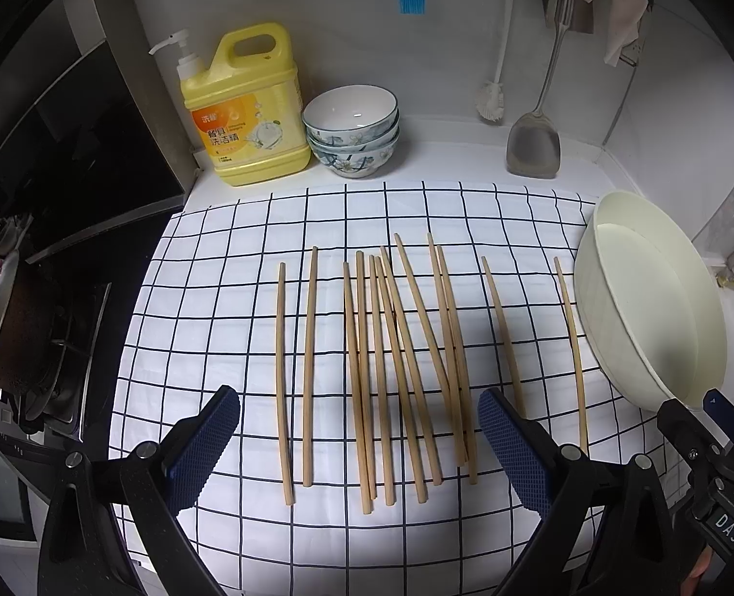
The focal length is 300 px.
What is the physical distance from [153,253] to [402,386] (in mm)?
373

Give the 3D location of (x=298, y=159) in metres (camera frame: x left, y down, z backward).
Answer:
(0.092, -0.190, -0.367)

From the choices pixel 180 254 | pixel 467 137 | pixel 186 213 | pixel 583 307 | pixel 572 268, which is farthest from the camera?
pixel 467 137

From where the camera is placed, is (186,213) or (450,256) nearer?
(450,256)

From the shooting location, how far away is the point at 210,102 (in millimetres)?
253

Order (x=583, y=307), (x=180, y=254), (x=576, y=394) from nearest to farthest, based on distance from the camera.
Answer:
(x=576, y=394)
(x=583, y=307)
(x=180, y=254)

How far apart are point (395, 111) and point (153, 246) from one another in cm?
37.6

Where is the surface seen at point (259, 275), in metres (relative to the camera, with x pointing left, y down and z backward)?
(0.117, -0.025, -0.307)

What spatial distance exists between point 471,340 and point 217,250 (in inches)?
11.81

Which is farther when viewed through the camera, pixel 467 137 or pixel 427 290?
pixel 467 137

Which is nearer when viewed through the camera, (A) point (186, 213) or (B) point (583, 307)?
(B) point (583, 307)

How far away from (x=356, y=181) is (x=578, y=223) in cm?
31.5

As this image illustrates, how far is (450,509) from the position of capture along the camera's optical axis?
0.19m

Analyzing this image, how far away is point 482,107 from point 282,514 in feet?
1.82

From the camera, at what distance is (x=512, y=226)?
32.8 centimetres

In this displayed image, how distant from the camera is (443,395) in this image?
0.797 feet

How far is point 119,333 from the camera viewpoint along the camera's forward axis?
0.28 meters

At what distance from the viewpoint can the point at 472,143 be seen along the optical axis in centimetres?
41.8

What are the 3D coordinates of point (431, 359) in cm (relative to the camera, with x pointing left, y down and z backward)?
(-5.8, 5.5, -25.9)

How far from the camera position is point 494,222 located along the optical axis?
0.33 meters

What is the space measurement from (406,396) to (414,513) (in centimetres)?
10.4

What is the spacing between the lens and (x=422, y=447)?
223mm

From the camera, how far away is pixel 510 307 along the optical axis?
280 millimetres
